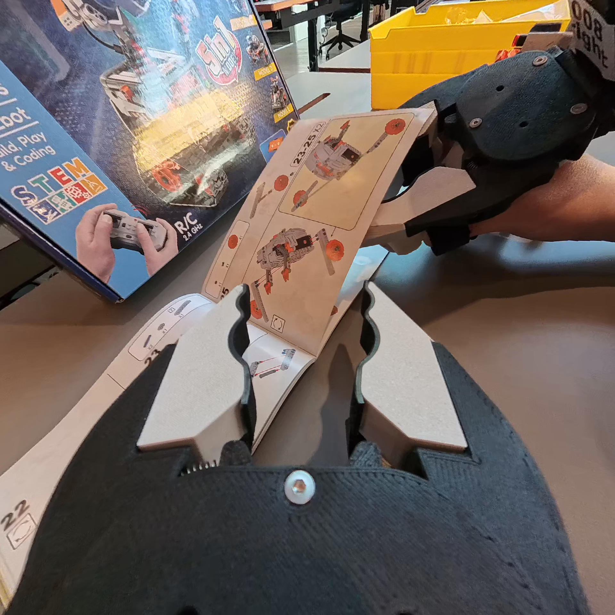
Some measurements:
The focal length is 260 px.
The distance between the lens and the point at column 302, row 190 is 19.9 centimetres.
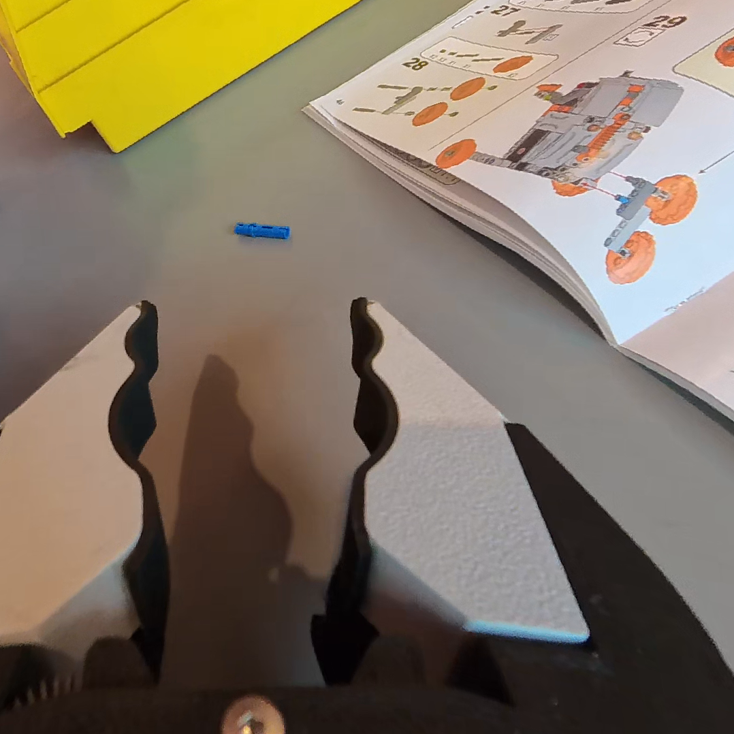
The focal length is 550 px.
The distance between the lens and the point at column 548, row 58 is 23.0 centimetres.
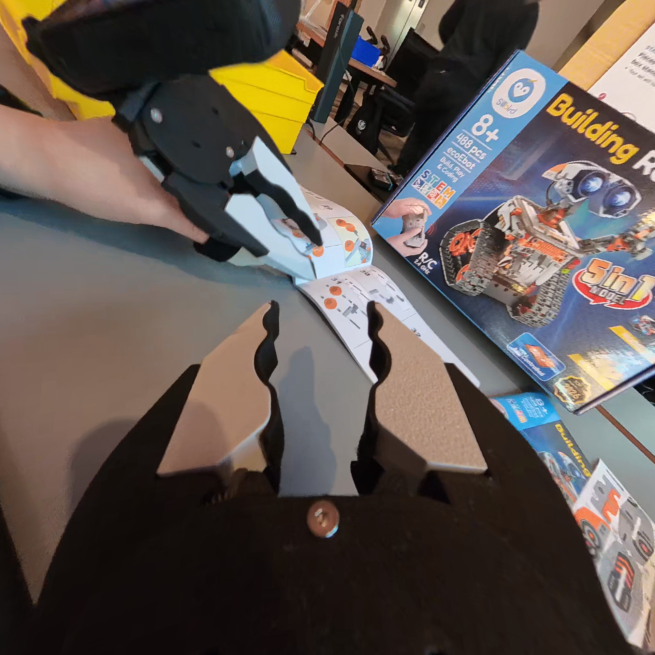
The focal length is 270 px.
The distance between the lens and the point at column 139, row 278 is 20.0 centimetres.
